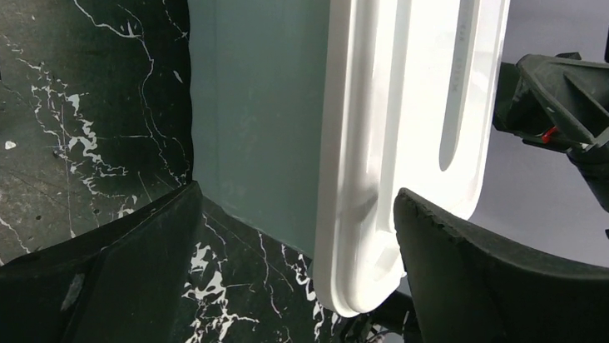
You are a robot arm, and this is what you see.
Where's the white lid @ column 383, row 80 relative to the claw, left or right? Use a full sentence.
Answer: To reach the white lid @ column 383, row 80, the hand has to go right.
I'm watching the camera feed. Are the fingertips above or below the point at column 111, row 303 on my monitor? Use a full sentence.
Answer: The fingertips appear above the point at column 111, row 303 in the image.
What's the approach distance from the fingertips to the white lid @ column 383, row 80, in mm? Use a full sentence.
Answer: In the gripper's forward direction, the gap from the tips to the white lid @ column 383, row 80 measures 26 mm.
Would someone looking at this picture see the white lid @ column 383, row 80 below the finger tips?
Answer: No.
